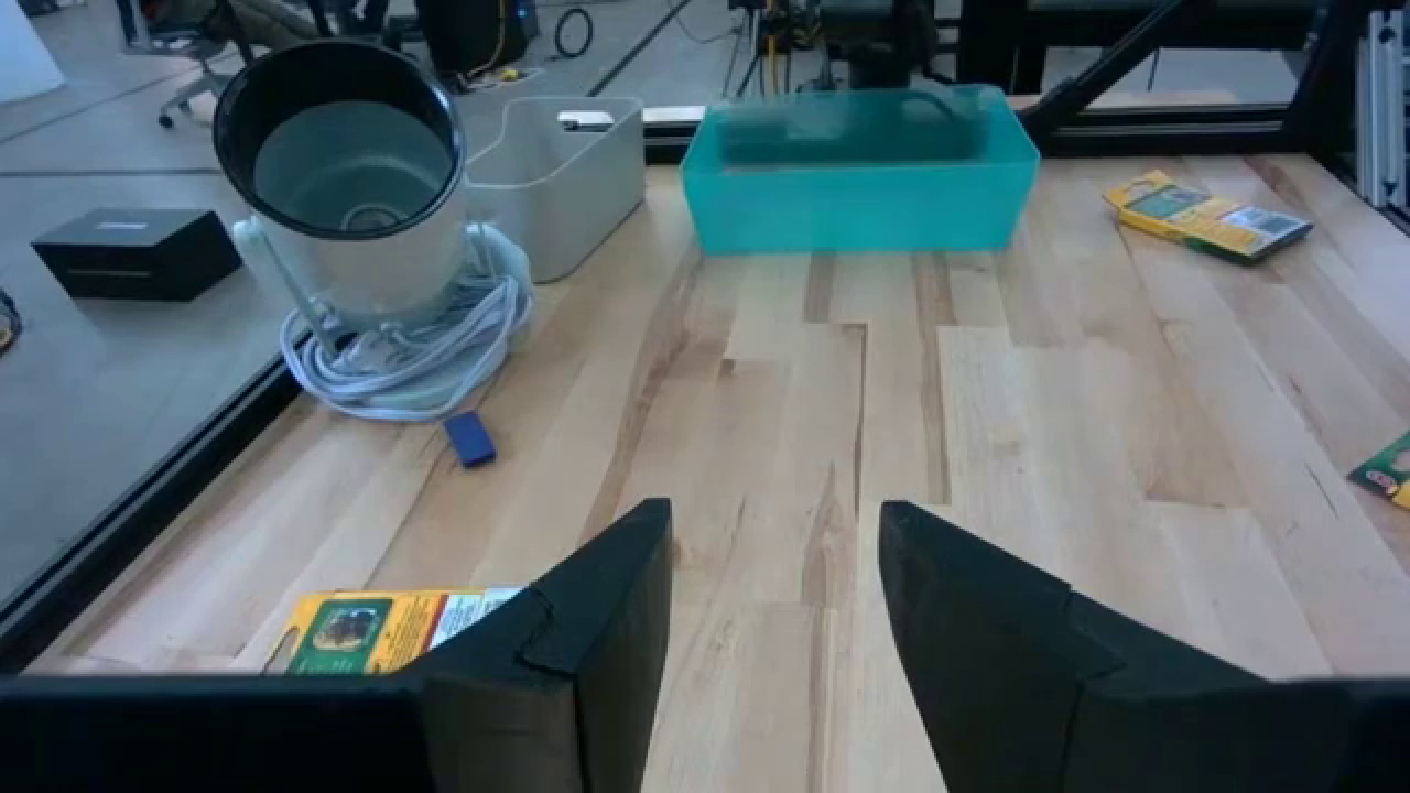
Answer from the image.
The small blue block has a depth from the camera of 40 centimeters.
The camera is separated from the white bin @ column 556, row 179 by 52 centimeters.
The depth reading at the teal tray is 51 centimeters.
